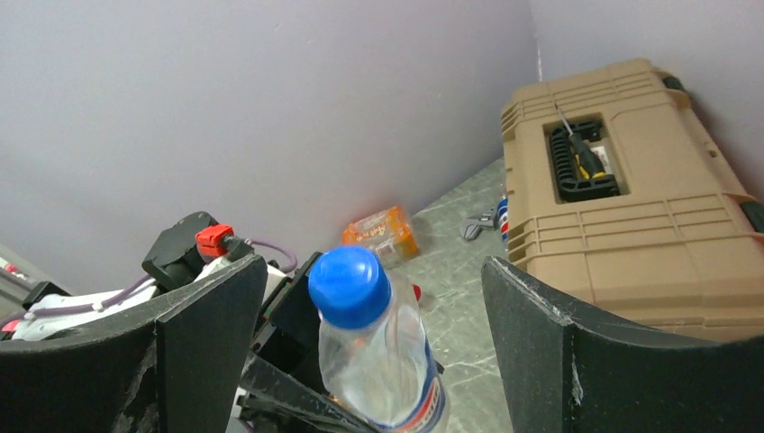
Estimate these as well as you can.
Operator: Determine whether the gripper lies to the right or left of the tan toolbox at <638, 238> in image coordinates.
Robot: left
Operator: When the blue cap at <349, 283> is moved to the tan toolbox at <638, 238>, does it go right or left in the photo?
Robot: right
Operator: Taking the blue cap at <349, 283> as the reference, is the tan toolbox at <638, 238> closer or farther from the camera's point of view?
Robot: farther
